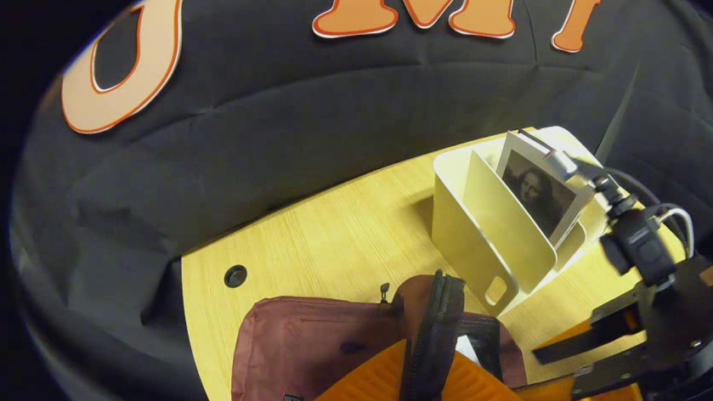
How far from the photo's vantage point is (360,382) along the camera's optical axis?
90mm

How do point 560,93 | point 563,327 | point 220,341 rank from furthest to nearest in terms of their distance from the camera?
point 560,93 > point 220,341 > point 563,327

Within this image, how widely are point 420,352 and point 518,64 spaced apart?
63.9 centimetres

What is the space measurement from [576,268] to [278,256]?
23.28 inches

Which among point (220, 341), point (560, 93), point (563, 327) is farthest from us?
point (560, 93)

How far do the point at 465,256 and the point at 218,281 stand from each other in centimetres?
48.1

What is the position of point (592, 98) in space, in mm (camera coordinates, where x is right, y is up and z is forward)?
(711, 424, 570)

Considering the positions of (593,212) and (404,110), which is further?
(404,110)

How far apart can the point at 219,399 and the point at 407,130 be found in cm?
69.3

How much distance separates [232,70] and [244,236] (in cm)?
39.5

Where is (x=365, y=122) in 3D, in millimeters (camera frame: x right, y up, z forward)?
(12, 165, 491)

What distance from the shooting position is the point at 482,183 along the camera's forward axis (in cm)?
40.0

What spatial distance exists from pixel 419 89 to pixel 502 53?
20.4cm

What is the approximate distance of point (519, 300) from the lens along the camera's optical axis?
36.1 centimetres

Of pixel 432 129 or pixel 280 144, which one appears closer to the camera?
pixel 280 144

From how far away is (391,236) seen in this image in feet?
1.67

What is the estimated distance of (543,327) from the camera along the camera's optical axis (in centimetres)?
31.5

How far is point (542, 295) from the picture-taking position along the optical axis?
357 millimetres

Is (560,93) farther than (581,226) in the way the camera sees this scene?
Yes

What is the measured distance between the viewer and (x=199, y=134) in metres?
0.37

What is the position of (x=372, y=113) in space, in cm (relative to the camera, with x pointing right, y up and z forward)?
(2.3, 18.1, 47.5)

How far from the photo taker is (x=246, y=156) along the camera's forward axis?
0.45m

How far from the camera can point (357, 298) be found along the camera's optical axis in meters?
0.42
